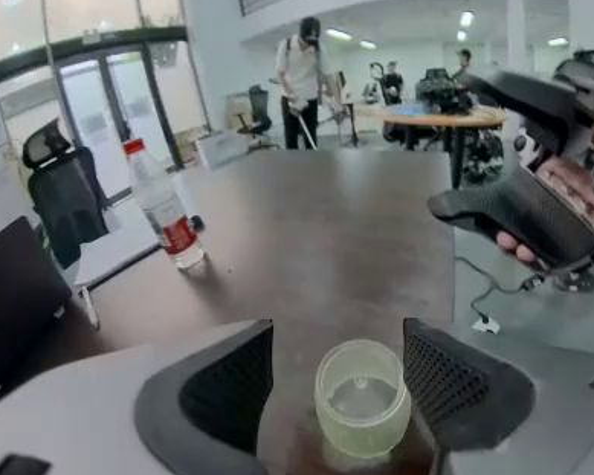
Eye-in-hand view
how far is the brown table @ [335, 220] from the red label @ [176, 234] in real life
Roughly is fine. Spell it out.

twenty-eight centimetres

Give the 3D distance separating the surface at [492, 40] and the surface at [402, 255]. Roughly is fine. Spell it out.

five hundred forty-eight centimetres

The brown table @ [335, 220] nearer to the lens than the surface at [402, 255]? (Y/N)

N

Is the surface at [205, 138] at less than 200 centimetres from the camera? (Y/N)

N

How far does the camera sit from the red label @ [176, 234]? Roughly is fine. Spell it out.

thirty-seven centimetres

